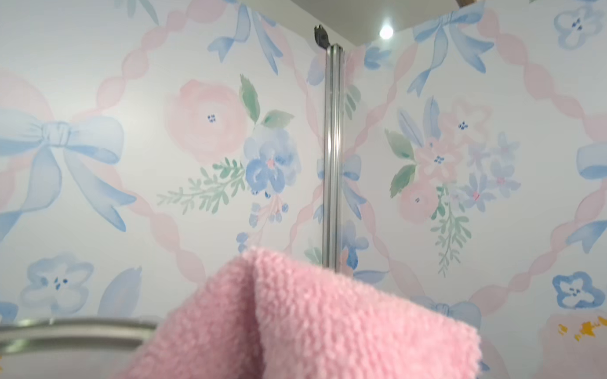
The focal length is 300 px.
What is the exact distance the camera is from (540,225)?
1.549ft

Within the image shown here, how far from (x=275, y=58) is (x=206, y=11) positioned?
0.164 metres

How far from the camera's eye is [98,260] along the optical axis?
0.447 metres

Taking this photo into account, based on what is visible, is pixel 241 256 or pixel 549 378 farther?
pixel 549 378

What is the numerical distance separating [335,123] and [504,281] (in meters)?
0.511

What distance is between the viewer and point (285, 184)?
2.290 ft

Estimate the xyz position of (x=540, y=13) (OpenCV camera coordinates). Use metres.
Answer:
(0.411, -0.285, 0.471)

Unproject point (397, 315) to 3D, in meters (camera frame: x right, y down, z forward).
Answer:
(0.019, 0.024, 0.058)

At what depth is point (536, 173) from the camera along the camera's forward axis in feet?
1.562

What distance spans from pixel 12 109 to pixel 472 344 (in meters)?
0.514

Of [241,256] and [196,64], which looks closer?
[241,256]

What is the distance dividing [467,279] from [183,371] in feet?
2.041

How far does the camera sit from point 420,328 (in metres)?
0.058

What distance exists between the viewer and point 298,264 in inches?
2.77

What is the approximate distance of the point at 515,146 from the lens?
19.65 inches

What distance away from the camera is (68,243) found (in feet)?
1.389

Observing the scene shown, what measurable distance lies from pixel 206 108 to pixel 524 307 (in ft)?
2.188

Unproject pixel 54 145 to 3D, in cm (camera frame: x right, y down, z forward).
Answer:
(-31.5, -5.2, 41.3)

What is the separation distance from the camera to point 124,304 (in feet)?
1.535

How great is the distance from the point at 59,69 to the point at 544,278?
0.788 meters

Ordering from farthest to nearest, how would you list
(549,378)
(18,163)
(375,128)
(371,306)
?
1. (375,128)
2. (549,378)
3. (18,163)
4. (371,306)

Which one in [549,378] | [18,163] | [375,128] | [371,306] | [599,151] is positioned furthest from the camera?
[375,128]
